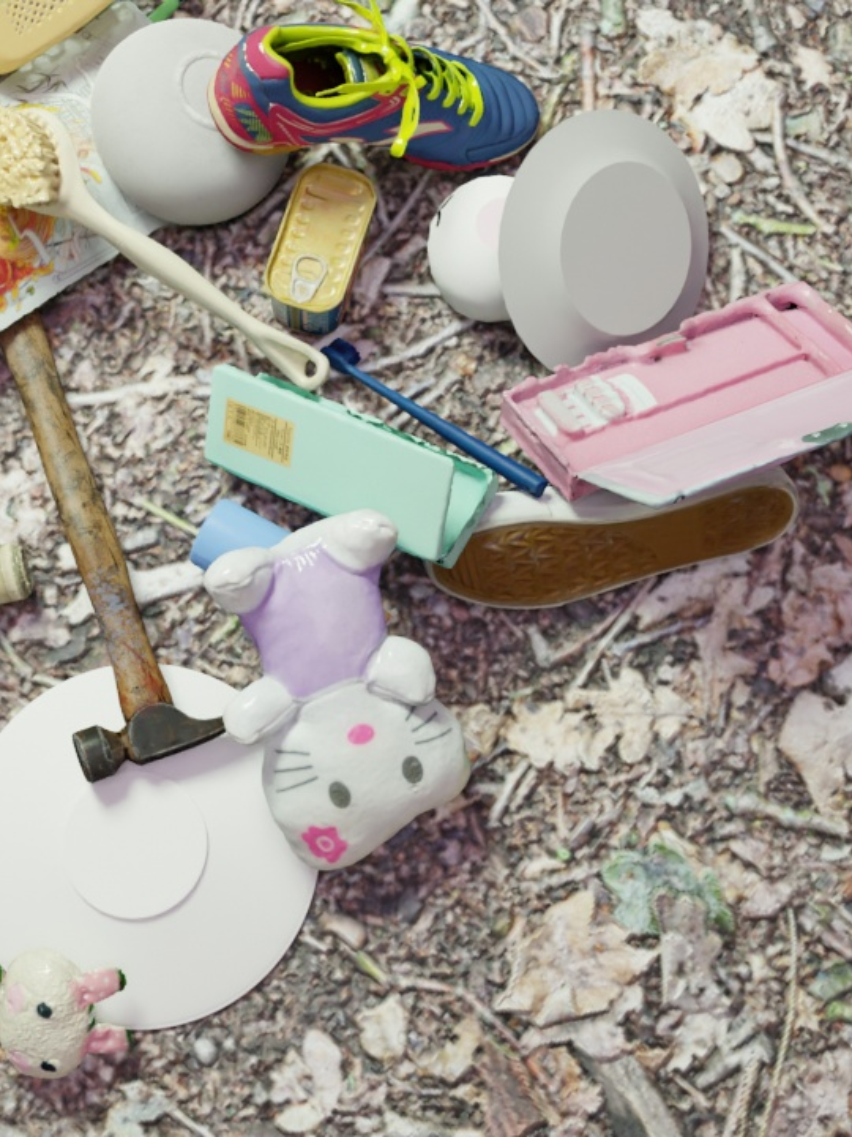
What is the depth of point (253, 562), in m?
0.900
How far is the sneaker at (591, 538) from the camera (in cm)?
92.6
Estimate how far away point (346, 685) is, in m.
0.832
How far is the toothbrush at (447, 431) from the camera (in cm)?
92.1
